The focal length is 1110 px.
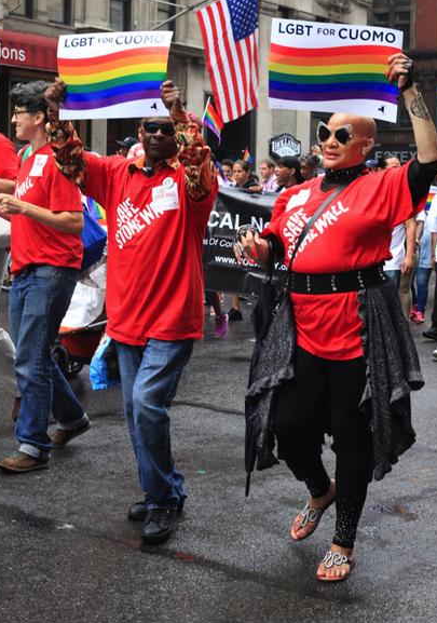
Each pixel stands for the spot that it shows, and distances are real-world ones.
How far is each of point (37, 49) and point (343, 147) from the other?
23.7 metres

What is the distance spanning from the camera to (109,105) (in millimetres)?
5568

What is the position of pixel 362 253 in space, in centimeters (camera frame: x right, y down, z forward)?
(58, -24, 450)

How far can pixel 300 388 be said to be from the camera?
4.64 meters

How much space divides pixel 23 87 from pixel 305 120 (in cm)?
3544

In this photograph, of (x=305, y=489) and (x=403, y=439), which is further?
(x=305, y=489)

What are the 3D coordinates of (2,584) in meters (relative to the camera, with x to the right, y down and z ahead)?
(-0.86, 1.09, 4.43)

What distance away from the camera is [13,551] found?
4.83 meters

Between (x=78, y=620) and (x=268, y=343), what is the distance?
4.59 feet

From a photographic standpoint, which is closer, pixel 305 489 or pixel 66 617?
pixel 66 617

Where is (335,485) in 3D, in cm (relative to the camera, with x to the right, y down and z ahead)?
(52, 78, 497)

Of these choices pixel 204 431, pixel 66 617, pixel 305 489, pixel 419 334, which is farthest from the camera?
pixel 419 334

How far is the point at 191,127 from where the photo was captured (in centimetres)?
474

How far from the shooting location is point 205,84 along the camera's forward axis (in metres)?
34.9

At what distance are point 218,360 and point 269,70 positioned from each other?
5.50 meters

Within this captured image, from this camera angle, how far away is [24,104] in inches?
243

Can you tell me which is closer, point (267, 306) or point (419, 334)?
point (267, 306)

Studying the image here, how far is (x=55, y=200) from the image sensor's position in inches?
234

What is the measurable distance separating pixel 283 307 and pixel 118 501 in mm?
1553

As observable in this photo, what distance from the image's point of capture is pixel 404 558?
4858 millimetres

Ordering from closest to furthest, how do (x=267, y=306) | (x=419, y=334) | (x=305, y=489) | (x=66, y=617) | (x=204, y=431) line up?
1. (x=66, y=617)
2. (x=267, y=306)
3. (x=305, y=489)
4. (x=204, y=431)
5. (x=419, y=334)

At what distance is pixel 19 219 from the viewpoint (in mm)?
6214

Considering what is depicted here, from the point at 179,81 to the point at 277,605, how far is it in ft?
101
